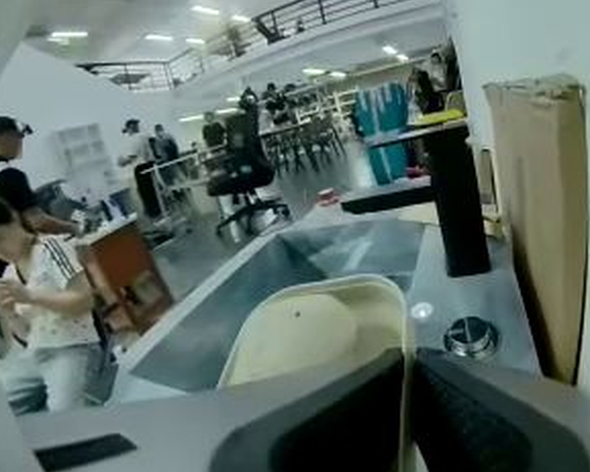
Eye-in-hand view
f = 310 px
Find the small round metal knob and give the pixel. 468,334
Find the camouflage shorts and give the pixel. can't see any camouflage shorts
